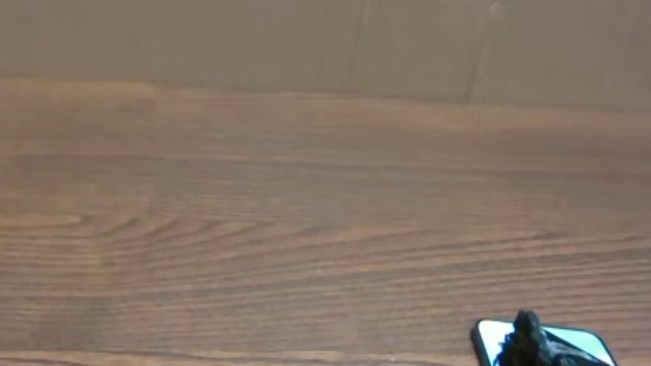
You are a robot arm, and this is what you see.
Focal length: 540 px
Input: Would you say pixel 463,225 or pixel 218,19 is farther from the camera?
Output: pixel 218,19
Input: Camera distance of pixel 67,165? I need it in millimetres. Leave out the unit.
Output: 422
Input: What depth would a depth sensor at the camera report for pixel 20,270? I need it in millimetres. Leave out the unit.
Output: 319
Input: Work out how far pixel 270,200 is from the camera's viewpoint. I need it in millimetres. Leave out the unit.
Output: 427
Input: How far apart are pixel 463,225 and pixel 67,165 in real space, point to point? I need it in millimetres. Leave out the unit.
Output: 322
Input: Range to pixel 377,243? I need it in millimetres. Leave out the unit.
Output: 404
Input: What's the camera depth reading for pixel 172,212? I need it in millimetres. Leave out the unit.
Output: 394
